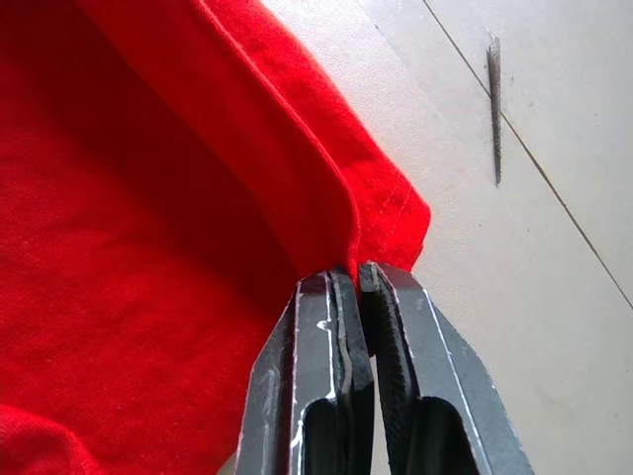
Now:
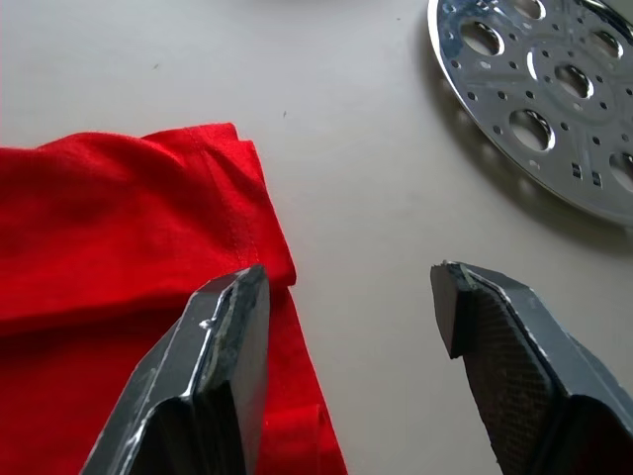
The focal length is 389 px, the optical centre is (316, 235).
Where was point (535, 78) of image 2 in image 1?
out of view
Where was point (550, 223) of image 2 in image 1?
out of view
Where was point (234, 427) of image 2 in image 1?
on the gripper
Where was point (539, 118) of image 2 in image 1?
out of view
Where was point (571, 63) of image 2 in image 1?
out of view
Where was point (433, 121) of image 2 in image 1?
out of view
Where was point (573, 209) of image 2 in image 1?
out of view
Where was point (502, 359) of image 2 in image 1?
on the gripper
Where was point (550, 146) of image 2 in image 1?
out of view
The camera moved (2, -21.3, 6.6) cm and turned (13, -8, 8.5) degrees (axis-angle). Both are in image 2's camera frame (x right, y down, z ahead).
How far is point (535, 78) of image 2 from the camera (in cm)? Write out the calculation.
Same point in image 1: out of view, so can't triangulate
Depth by eye ≈ 18.4 cm
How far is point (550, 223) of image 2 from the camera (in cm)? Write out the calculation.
Same point in image 1: out of view, so can't triangulate
Depth by eye ≈ 16.7 cm
